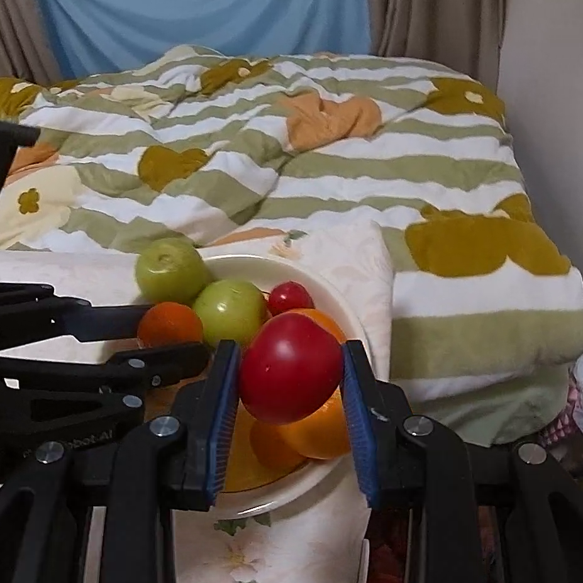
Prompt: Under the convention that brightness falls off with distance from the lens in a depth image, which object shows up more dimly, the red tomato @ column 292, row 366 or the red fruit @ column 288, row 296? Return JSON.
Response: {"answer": "the red fruit"}

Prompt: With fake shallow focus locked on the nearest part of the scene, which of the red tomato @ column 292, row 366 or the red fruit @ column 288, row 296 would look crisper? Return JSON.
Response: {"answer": "the red tomato"}

